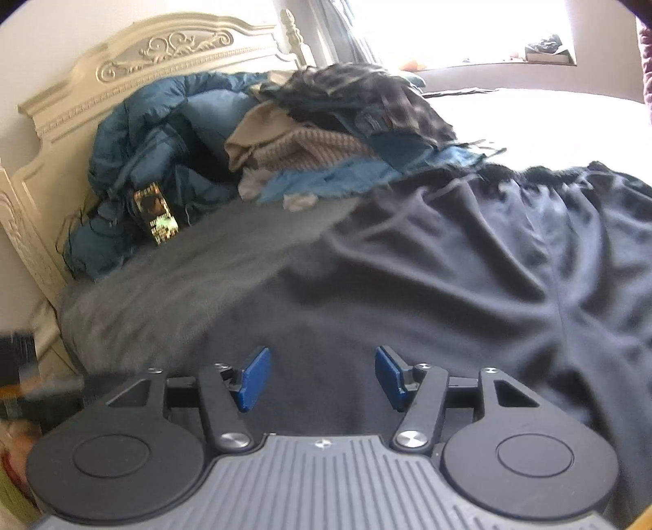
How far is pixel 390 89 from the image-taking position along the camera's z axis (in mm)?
524

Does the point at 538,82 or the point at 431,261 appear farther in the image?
the point at 538,82

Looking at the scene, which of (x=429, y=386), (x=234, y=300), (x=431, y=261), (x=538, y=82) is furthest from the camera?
(x=538, y=82)

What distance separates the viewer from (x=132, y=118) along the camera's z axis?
73.8cm

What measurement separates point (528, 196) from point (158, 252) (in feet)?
2.17

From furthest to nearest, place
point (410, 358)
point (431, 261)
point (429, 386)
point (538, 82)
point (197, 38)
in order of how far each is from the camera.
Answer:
point (538, 82), point (197, 38), point (431, 261), point (410, 358), point (429, 386)

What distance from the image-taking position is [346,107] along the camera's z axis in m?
0.55

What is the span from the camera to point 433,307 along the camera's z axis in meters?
0.22

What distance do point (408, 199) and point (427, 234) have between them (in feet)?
0.25

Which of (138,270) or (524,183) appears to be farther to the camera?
(138,270)

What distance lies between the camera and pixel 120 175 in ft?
2.14

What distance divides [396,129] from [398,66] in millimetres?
1925

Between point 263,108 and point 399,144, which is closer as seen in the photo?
point 399,144

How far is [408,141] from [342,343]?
17.31 inches

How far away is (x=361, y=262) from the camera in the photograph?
285 mm

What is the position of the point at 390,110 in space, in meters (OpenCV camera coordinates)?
(0.133, -0.326, 0.515)

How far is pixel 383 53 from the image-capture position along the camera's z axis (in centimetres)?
170.6

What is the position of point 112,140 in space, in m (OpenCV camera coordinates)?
(-0.681, -0.452, 0.738)

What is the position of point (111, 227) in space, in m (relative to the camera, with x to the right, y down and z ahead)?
(-0.573, -0.141, 0.676)

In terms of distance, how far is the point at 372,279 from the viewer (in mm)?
267

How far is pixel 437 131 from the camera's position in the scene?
1.783 feet

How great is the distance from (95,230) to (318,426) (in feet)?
2.74

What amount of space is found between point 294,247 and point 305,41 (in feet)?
6.59
